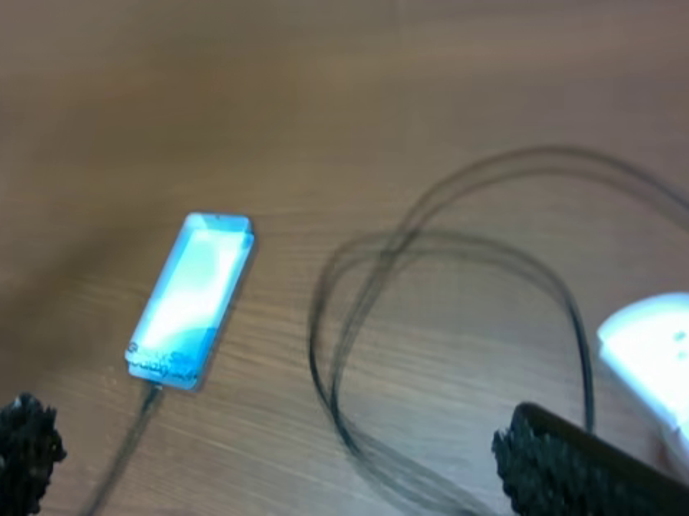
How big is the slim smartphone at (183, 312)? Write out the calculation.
Physical size ≈ 17.1 cm
Edge pixels: (156, 381), (223, 213)
Size in pixels = √((223 - 156)² + (381 - 213)²) = 181 px
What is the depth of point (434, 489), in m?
0.289
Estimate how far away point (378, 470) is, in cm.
30.4
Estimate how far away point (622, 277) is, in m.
0.323
